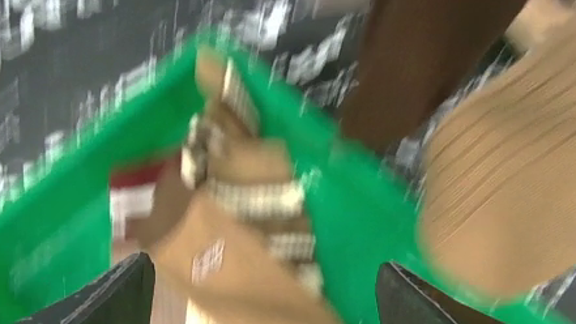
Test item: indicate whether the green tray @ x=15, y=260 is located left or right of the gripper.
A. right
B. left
B. left

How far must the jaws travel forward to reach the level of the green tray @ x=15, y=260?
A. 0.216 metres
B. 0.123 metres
B. 0.123 metres

